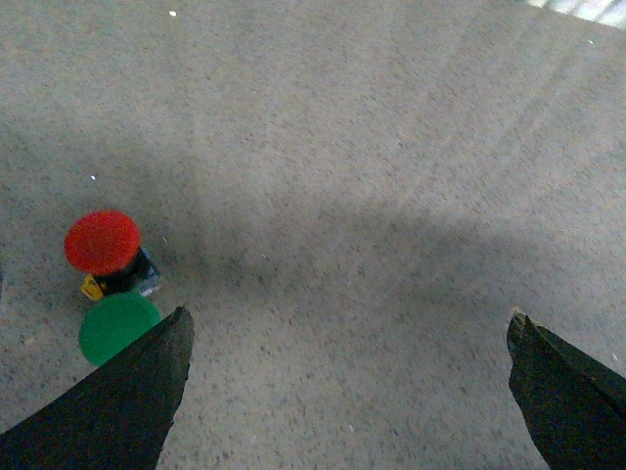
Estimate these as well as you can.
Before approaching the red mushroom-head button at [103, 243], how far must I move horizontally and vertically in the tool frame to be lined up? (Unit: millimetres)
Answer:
Move the gripper 109 mm left and 24 mm down.
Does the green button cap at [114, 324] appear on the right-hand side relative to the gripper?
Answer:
no
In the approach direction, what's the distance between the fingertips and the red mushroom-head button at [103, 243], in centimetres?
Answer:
8.2 cm ahead.
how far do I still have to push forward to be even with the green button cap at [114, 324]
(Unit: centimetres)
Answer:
Approx. 5.6 cm.
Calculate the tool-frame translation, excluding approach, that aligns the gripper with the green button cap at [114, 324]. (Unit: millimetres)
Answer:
To center the green button cap at [114, 324] on the tool axis, the gripper moves 98 mm left and 51 mm down.
